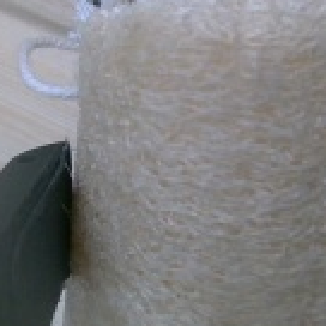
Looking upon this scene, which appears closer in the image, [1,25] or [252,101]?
[252,101]

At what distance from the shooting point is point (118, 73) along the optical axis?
73 mm

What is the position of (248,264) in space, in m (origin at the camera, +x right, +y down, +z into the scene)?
(0.012, 0.014, 0.071)

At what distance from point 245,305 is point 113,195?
25 mm

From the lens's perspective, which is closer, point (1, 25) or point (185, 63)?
point (185, 63)

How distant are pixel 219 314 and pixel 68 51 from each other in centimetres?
21.8

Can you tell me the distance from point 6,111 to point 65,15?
6.1 cm

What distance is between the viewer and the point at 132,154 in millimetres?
74

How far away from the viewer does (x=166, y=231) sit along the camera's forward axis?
0.241 ft

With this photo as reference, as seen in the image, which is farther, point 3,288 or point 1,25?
point 1,25

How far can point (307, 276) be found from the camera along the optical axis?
7.2 centimetres

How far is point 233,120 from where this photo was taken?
0.067 m

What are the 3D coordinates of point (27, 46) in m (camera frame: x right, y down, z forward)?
(-0.070, -0.061, 0.272)

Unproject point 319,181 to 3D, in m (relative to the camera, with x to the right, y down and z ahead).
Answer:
(0.021, 0.002, 0.069)

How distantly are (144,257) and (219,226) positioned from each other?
0.013 meters

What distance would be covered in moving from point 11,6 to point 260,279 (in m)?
0.246

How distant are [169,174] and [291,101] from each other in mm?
19

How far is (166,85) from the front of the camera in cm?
6.9

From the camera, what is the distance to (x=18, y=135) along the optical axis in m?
0.282

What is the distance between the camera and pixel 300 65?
6.5 cm

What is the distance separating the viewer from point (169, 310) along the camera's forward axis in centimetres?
7.5
